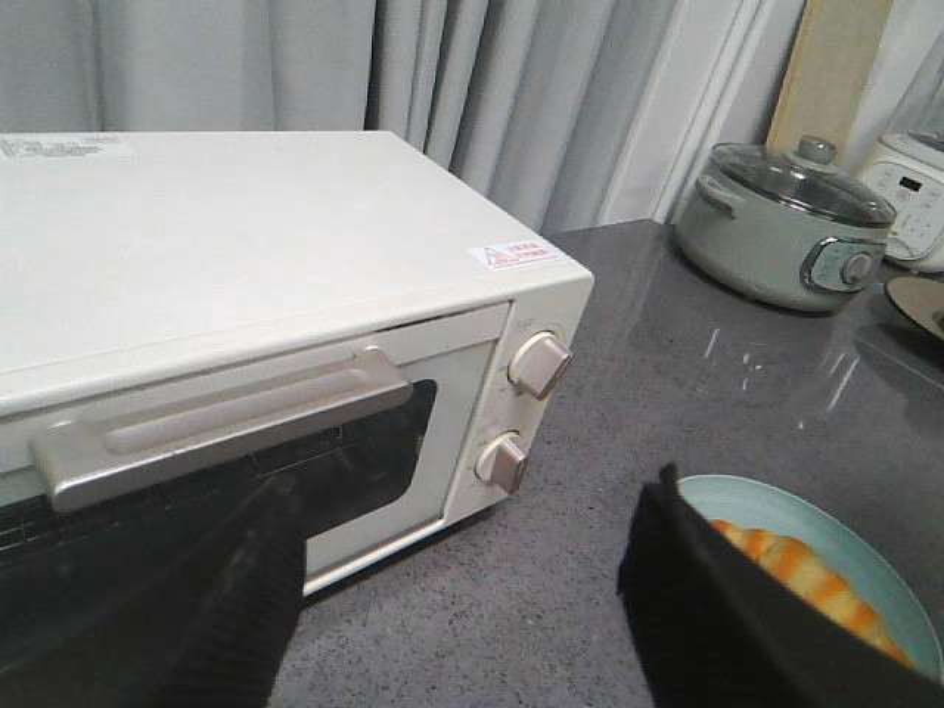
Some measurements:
- the rice cooker at (788,229) width (centimetres): 23.9
- estimated depth of the rice cooker at (788,229) (centimetres): 85.2
- camera range to the golden croissant-shaped bread at (785,556) (centimetres): 47.2
- the cream-white toaster oven at (233,306) z distance from camera (centimetres): 29.4
